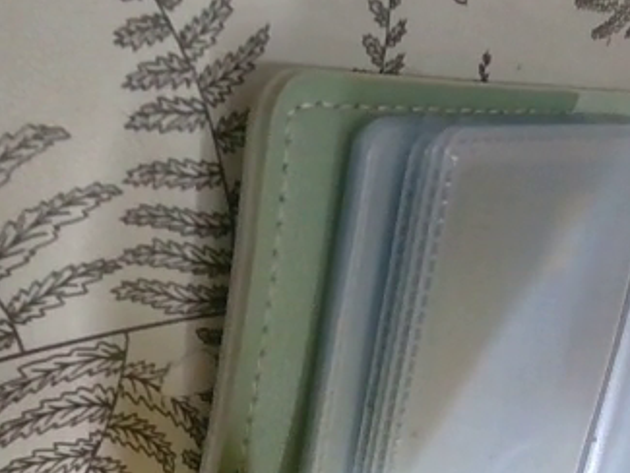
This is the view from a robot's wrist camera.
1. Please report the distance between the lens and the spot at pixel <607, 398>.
Roughly 142 mm.
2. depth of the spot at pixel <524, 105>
Roughly 108 mm.
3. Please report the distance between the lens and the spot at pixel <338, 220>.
Roughly 90 mm.
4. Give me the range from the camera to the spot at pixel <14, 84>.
Roughly 64 mm.
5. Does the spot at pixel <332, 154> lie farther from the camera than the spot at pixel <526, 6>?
No.
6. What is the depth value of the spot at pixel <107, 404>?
Roughly 80 mm.
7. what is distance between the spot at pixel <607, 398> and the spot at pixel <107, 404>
Roughly 99 mm.
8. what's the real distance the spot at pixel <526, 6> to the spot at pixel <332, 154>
Roughly 41 mm.
